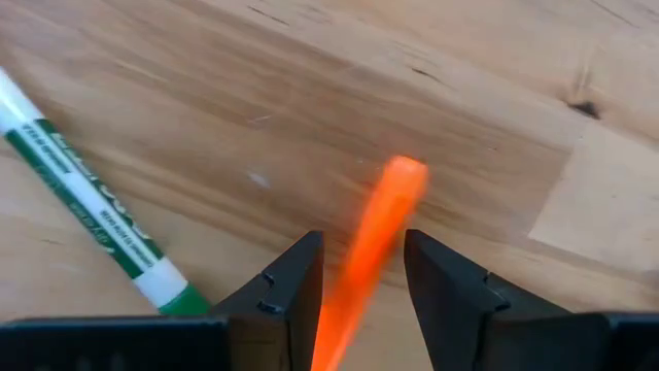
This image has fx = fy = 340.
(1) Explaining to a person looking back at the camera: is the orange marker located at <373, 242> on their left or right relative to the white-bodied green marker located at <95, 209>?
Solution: left
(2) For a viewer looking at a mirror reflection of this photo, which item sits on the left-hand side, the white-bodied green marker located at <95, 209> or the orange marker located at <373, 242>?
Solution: the orange marker
